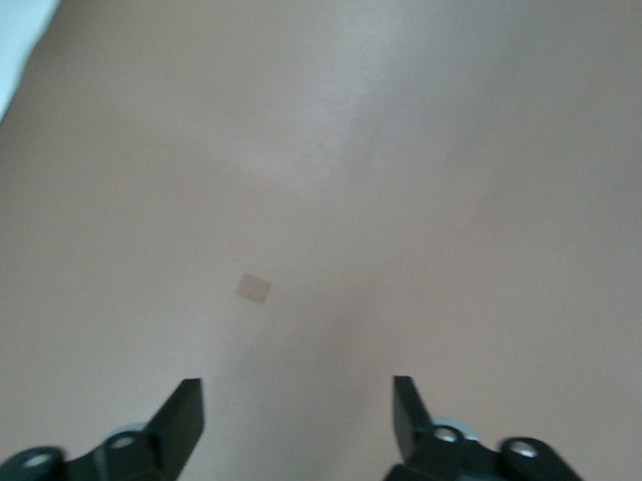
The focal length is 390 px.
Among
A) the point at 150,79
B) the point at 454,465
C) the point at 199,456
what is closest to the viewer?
the point at 454,465

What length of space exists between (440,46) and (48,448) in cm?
41.2

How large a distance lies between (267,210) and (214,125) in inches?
3.81

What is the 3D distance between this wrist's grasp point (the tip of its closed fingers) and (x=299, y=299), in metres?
0.23

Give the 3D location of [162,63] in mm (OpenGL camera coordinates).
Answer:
(-155, 174, -369)

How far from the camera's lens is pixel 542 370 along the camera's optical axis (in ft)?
1.33

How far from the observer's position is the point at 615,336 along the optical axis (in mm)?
404

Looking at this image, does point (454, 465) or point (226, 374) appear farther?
point (226, 374)

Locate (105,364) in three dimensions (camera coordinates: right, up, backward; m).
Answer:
(-0.221, -0.121, -0.391)

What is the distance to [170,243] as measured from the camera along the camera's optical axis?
1.257 ft

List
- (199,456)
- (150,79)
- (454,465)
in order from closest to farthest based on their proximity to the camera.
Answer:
(454,465), (150,79), (199,456)

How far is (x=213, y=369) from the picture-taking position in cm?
39.5

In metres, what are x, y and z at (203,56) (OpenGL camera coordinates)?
(-0.116, 0.180, -0.370)

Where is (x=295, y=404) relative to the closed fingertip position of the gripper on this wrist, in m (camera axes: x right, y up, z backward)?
(-0.019, -0.103, -0.236)

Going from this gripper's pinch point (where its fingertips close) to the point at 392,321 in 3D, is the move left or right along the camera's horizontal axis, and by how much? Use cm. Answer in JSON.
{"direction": "right", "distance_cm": 8.0}

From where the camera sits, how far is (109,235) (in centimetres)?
38.1

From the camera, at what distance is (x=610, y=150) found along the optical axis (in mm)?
388

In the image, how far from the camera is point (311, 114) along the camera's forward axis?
377mm

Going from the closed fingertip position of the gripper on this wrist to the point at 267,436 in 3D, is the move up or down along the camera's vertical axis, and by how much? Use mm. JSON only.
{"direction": "down", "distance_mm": 137}

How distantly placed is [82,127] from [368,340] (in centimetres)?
35.0

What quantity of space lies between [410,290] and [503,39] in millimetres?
262

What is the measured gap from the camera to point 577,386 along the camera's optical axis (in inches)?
16.03

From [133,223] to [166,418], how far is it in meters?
0.30

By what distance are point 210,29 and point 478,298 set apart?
14.72 inches

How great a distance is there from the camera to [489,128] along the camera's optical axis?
38.3 cm

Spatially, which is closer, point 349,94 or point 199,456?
point 349,94
